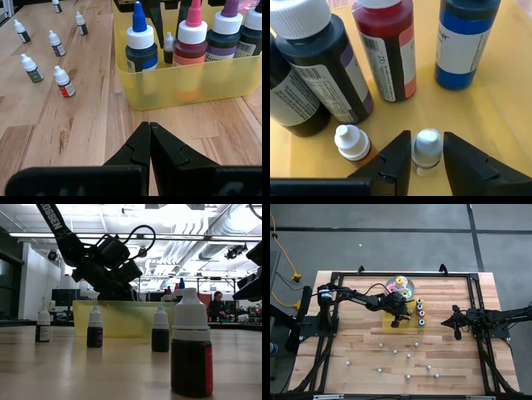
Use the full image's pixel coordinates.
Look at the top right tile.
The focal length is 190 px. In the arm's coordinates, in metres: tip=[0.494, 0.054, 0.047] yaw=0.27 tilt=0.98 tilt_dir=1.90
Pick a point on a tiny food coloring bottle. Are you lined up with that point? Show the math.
Tiny food coloring bottle: pixel (427, 150)
Spot straight below the gripper: (431, 141)
Error right in the image ≈ -0.001 m
Error up in the image ≈ -0.009 m
Image right, in the arm's axes = (cos(yaw), sin(yaw)) = (cos(0.27), sin(0.27)) = (0.964, 0.267)
Image up, in the arm's axes = (-sin(yaw), cos(yaw)) = (-0.267, 0.964)
Move = error right × image right + error up × image up = -0.001 × (0.964, 0.267) + (-0.009) × (-0.267, 0.964) = (0.001, -0.009) m
Goal = tip + move = (0.494, 0.054) + (0.001, -0.009) = (0.495, 0.045) m
Distance to move = √(0.001² + (-0.009)²) = 0.009 m
Lined up (within 0.02 m)? 0.009 < 0.02, so yes
